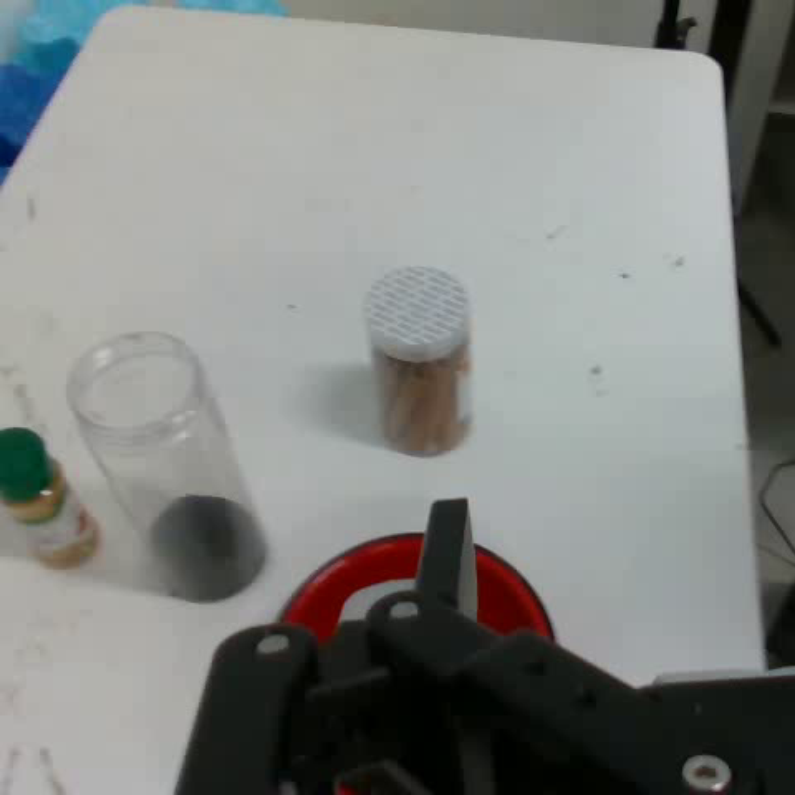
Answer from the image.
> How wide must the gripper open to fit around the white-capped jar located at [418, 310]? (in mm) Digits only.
59
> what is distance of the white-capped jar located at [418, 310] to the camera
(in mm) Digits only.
595
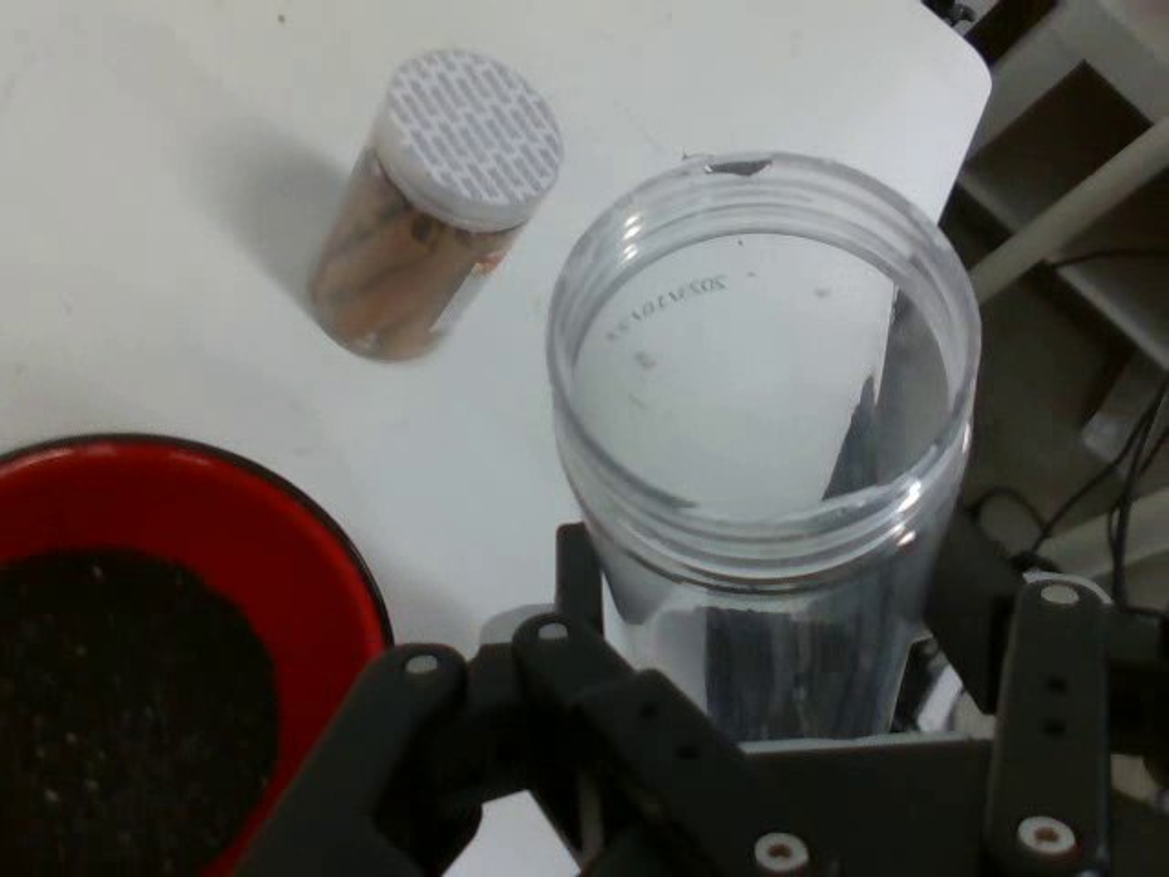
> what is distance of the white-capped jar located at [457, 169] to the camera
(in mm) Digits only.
364
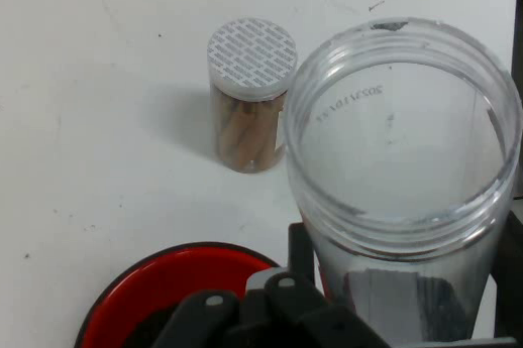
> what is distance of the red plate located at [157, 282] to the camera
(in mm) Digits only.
415
